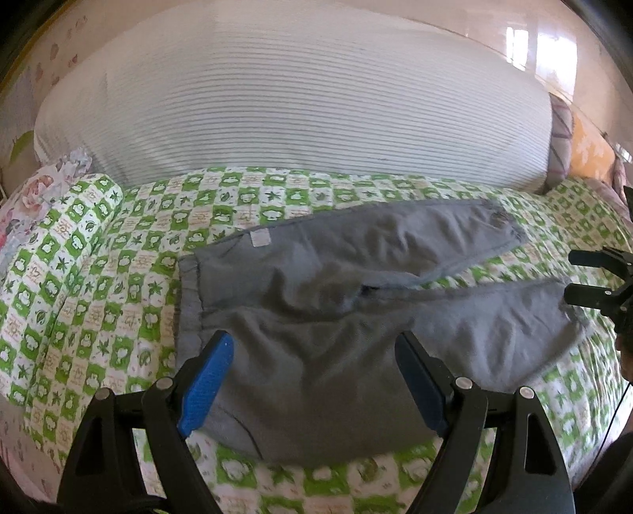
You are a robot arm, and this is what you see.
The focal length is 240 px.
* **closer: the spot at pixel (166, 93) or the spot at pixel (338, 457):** the spot at pixel (338, 457)
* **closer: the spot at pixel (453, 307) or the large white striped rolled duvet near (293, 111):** the spot at pixel (453, 307)
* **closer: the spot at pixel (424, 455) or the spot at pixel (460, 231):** the spot at pixel (424, 455)
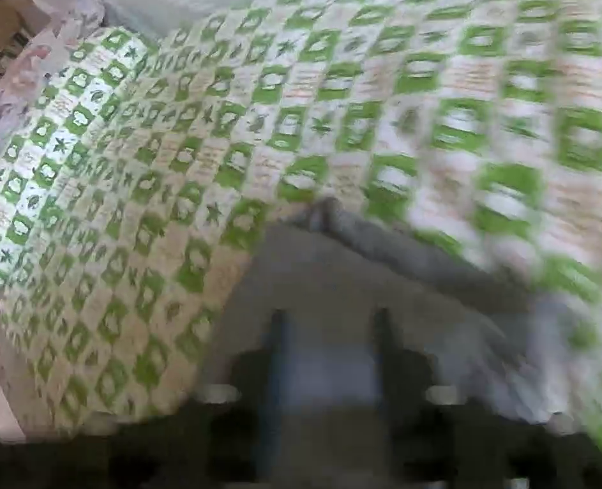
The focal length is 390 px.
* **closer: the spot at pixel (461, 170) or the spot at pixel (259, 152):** the spot at pixel (461, 170)
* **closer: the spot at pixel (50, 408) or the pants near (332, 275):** the pants near (332, 275)
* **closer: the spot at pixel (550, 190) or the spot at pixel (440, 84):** the spot at pixel (550, 190)
